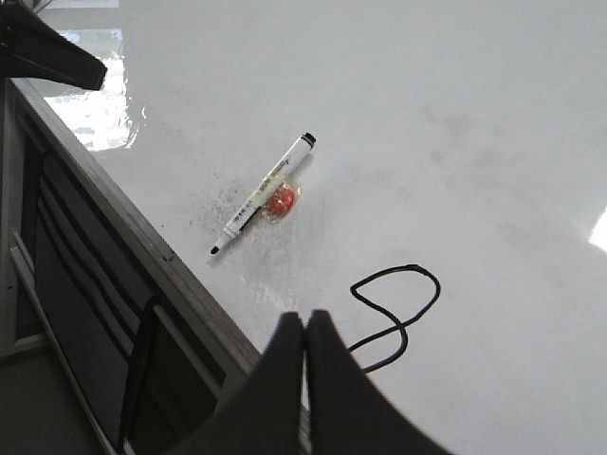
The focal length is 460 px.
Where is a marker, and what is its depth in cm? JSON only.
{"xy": [300, 149], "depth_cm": 43.6}
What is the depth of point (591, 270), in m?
0.305
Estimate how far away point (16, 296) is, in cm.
112.5
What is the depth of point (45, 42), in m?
0.343
